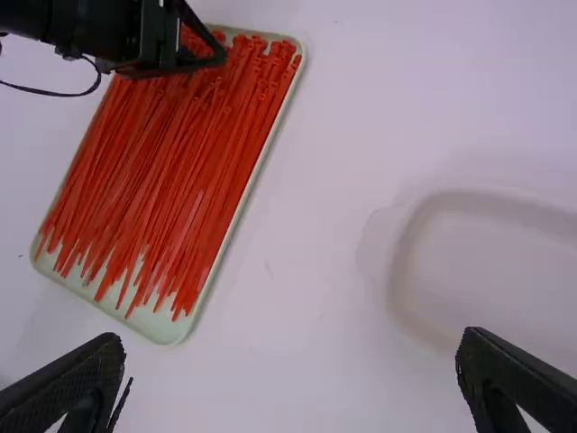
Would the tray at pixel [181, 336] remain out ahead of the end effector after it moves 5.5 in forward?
yep
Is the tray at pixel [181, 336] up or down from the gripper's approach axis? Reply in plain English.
For pointing at the tray at pixel [181, 336], the required vertical shift in the gripper's own frame is down.
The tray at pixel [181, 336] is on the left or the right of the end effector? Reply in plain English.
Measured against the claw, the tray at pixel [181, 336] lies left.
